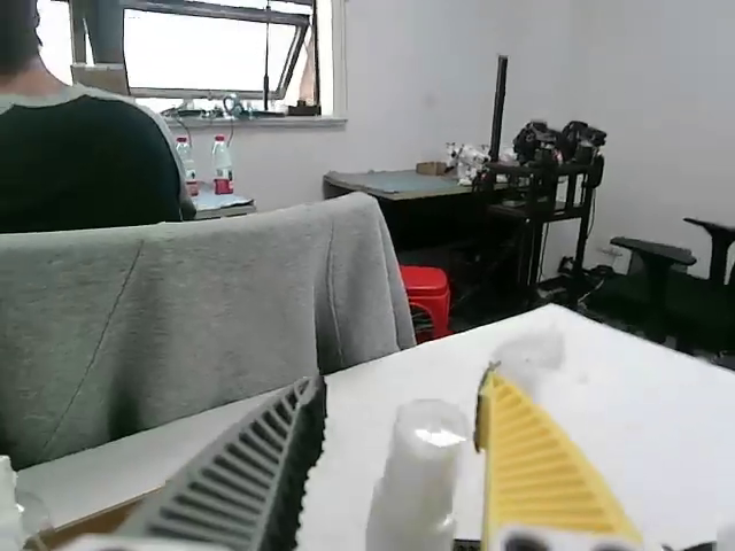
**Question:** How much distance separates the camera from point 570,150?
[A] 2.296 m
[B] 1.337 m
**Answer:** [A]

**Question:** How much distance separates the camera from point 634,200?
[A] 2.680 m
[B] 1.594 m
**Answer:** [A]

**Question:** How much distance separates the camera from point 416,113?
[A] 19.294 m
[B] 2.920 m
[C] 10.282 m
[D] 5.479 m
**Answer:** [B]

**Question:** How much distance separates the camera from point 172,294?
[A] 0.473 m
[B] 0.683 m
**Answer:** [A]

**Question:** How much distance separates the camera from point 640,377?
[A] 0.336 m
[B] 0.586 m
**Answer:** [B]

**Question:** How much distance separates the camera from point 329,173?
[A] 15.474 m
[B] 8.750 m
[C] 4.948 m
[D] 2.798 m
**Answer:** [D]

